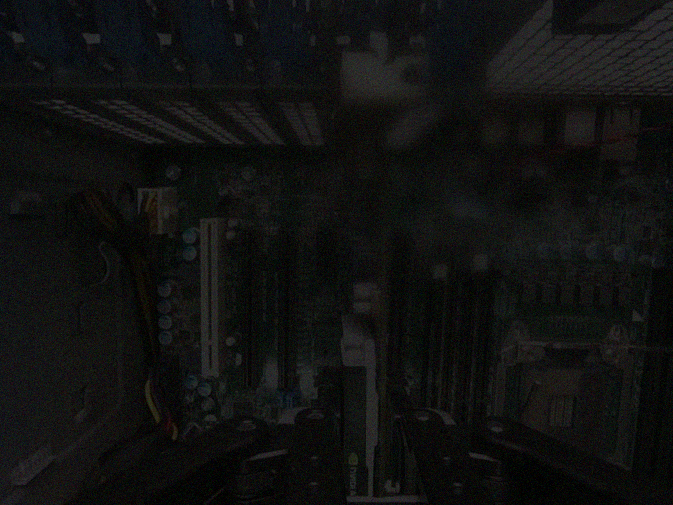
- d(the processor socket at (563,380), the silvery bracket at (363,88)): 20.6 centimeters
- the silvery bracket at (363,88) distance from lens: 11.0 centimeters
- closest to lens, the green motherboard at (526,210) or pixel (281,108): Pixel (281,108)
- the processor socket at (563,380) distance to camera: 23.2 centimeters
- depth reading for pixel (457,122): 21.5 centimeters
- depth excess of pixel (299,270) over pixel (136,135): 4.3 centimeters
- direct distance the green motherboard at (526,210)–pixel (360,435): 15.9 centimeters
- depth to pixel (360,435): 12.9 centimeters
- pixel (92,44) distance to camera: 11.3 centimeters
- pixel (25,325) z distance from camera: 14.8 centimeters
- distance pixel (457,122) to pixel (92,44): 16.6 centimeters
